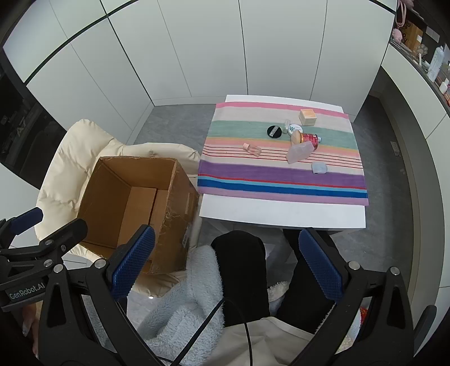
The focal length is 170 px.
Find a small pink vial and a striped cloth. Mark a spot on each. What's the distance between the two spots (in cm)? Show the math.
Small pink vial: pixel (252, 149), depth ≈ 57.4 cm
Striped cloth: pixel (281, 174), depth ≈ 53.0 cm
Gap across the image ≈ 12.2 cm
Depth gap = 57.4 − 53.0 = 4.4 cm
Distance = √(gap across the image² + depth gap²) = √(12.2² + 4.4²) = 13.0 cm
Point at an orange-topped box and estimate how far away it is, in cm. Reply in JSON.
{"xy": [307, 117], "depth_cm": 56.3}
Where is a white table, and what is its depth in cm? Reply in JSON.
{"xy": [281, 217], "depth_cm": 47.6}
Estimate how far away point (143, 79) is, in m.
1.18
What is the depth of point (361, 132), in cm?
106.2
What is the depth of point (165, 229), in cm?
35.3
